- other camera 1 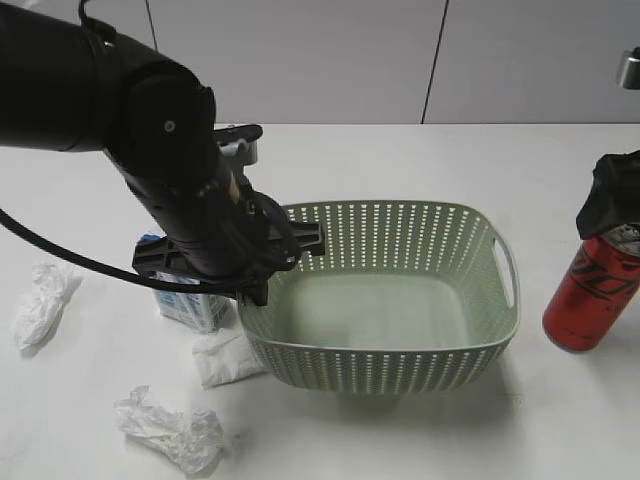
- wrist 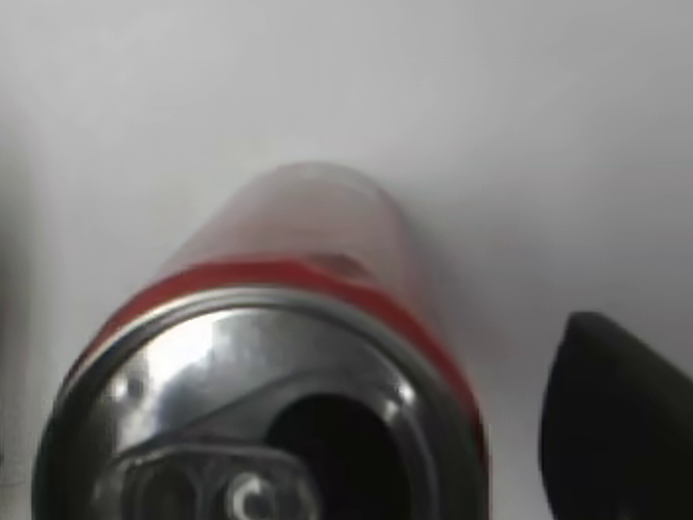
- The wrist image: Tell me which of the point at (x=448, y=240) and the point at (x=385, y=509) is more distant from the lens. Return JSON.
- {"value": "point at (x=448, y=240)"}
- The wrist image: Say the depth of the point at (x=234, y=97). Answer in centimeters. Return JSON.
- {"value_cm": 26}
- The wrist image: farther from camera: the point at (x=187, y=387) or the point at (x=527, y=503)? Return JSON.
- {"value": "point at (x=527, y=503)"}
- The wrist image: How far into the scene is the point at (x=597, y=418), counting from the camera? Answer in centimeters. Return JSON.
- {"value_cm": 11}
